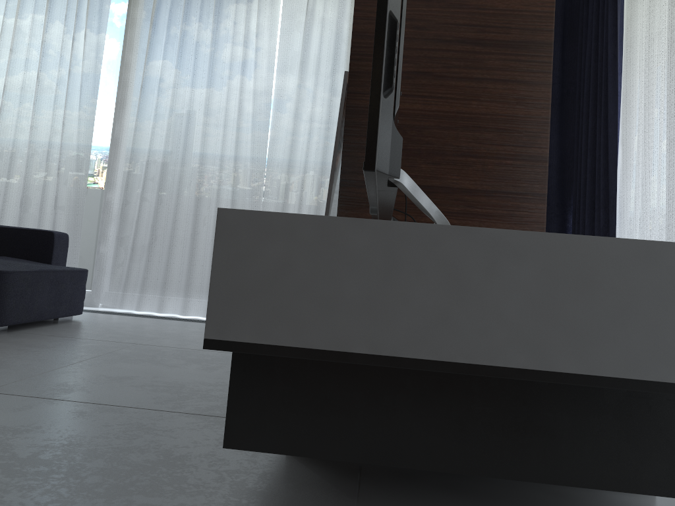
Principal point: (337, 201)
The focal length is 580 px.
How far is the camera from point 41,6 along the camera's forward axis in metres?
4.38

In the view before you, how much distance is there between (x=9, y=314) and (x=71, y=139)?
1.88 m

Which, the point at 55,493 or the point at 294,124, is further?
the point at 294,124

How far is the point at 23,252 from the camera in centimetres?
347

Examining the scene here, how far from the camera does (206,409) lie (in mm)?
1650

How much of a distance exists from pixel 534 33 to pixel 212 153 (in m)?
2.47

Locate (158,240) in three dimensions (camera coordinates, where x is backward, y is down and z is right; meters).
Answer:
(-4.03, 0.27, -1.24)

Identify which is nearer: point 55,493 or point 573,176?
point 55,493

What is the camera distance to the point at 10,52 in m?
4.29

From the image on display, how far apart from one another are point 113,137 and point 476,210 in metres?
3.03

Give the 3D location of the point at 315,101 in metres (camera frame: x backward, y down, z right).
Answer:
(-4.06, -0.69, -0.15)

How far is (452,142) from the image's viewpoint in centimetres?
226

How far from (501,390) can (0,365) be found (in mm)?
1787

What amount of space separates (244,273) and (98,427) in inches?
33.6

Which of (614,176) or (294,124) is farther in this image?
(294,124)

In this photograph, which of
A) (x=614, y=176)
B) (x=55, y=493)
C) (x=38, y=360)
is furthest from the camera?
(x=614, y=176)

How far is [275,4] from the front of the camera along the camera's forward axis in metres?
4.16

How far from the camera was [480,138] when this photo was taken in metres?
2.26

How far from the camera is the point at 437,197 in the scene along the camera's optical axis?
224 centimetres

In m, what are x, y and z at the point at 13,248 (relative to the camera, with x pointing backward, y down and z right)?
(-3.48, 0.28, -1.93)

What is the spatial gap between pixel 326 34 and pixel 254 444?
3.54m

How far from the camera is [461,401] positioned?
96 cm

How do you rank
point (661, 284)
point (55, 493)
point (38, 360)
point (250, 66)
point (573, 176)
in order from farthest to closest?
point (250, 66) > point (573, 176) > point (38, 360) > point (55, 493) > point (661, 284)
